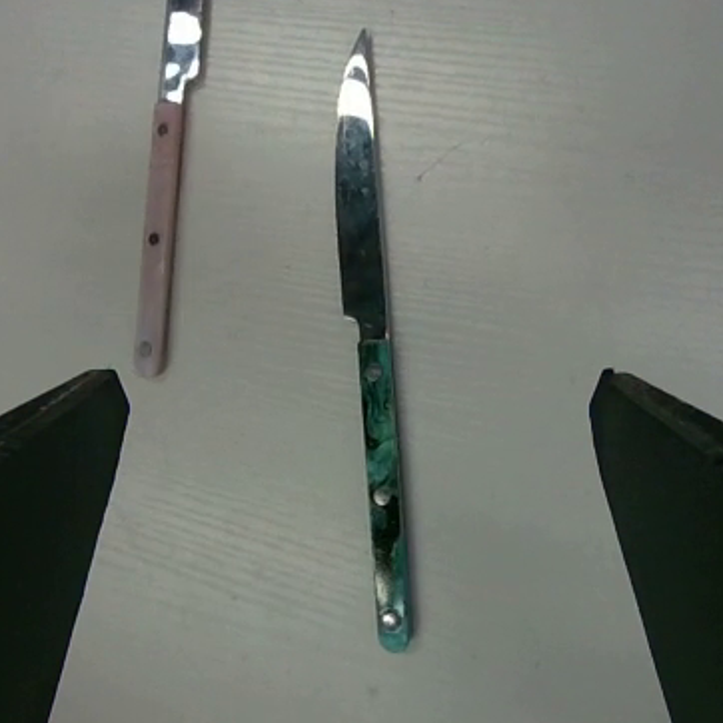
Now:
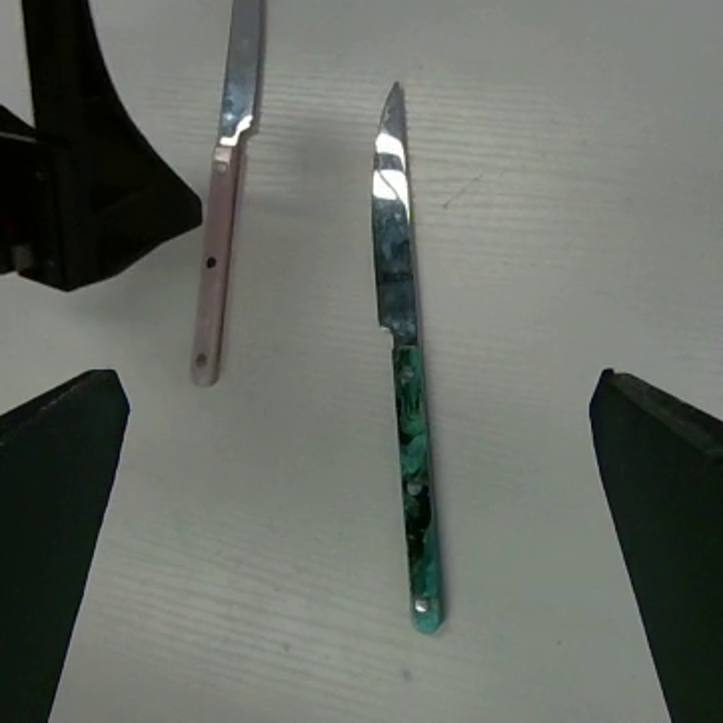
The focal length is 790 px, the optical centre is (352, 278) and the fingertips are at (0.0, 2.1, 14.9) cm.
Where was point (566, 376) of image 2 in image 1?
[546, 373]
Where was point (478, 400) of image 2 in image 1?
[450, 399]
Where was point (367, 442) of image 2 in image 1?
[328, 442]
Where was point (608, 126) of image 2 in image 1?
[606, 89]
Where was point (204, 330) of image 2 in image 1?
[148, 315]
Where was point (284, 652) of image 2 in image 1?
[242, 664]
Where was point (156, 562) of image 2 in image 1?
[105, 564]
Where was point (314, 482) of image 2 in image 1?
[272, 485]
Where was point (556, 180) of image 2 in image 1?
[545, 152]
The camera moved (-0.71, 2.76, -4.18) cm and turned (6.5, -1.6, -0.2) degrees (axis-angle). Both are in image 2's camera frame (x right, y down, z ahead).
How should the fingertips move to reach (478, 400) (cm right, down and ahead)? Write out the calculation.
Same point in image 1: (450, 399)
Lens distortion: small
Without the rotation = (450, 399) rotated by (-6.5, 1.6, 0.2) degrees = (475, 494)
Disparity in y = 494 - 400 = 94 px
Pixels from centre = 494 - 278 = 216 px
Depth = (focal length × move down - pixels from centre × move ahead) / disparity = (790 × 2.76 - 216 × (-4.18)) / 94 = (2180.4 - (-902.88)) / 94 = 3083.28 / 94 = 32.8 cm
Right of the camera = (x - centre x) × depth / focal length = (478 - 352) × 32.8 / 790 = 5.2 cm
Down from the camera = (y - centre y) × depth / focal length = (400 - 278) × 32.8 / 790 = 5.1 cm
Offset = (right, down, depth) - fingertips = (5.2, 5.1, 32.8) - (0.0, 2.1, 14.9) = (5.2, 3.0, 17.9) cm
Would the fingertips close on that exact spot? no
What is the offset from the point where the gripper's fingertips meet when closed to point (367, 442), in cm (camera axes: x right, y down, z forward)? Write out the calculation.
Same point in image 1: (328, 442)
Lens distortion: small
Without the rotation = (328, 442) rotated by (-6.5, 1.6, 0.2) degrees = (349, 538)
Disparity in y = 538 - 442 = 96 px
Pixels from centre = 538 - 278 = 260 px
Depth = (focal length × move down - pixels from centre × move ahead) / disparity = (790 × 2.76 - 260 × (-4.18)) / 96 = (2180.4 - (-1086.8)) / 96 = 3267.2 / 96 = 34.0 cm
Right of the camera = (x - centre x) × depth / focal length = (367 - 352) × 34.0 / 790 = 0.6 cm
Down from the camera = (y - centre y) × depth / focal length = (442 - 278) × 34.0 / 790 = 7.1 cm
Offset = (right, down, depth) - fingertips = (0.6, 7.1, 34.0) - (0.0, 2.1, 14.9) = (0.6, 5.0, 19.1) cm
Would the fingertips close on that exact spot? no
